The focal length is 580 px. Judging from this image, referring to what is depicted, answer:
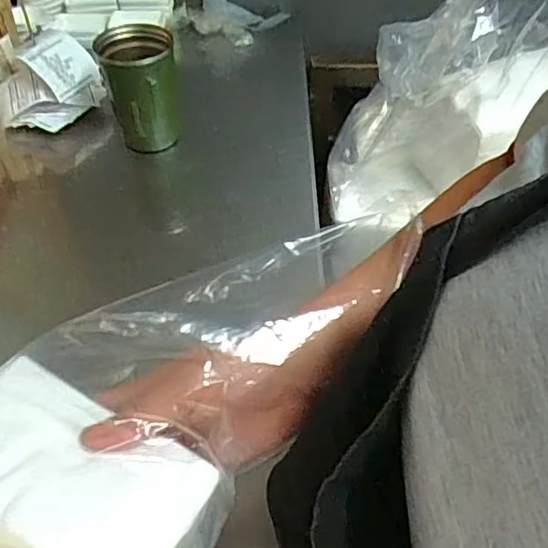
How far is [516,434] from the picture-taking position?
0.591 ft

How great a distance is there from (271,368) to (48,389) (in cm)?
12.0

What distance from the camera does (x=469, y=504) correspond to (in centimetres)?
18.7

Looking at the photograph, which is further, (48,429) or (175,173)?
(175,173)

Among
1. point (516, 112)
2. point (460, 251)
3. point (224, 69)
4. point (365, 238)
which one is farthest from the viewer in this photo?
point (224, 69)

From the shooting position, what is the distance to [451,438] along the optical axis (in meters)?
0.202

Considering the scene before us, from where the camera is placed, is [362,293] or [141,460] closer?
[141,460]

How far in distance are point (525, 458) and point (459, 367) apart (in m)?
0.042

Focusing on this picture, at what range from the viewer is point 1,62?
741mm

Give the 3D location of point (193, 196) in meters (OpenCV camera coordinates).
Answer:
(-0.108, -0.104, 0.779)

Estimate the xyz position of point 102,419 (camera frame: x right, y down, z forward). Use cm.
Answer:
(-9.0, 7.6, 30.4)

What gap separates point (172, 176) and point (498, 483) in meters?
0.630

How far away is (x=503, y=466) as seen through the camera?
0.591 feet

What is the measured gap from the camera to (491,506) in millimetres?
179

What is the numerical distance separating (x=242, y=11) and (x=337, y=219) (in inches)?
14.20

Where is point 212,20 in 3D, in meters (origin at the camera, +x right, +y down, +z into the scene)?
(-0.093, -0.385, 0.883)

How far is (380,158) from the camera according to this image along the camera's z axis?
830mm

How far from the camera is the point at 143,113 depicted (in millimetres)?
675

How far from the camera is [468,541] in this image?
0.599ft

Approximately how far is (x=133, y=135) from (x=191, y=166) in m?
0.086

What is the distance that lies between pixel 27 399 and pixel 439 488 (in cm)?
21.0

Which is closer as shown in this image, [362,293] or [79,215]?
[362,293]

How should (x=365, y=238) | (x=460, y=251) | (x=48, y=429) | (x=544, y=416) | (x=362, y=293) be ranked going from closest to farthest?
1. (x=544, y=416)
2. (x=460, y=251)
3. (x=48, y=429)
4. (x=362, y=293)
5. (x=365, y=238)
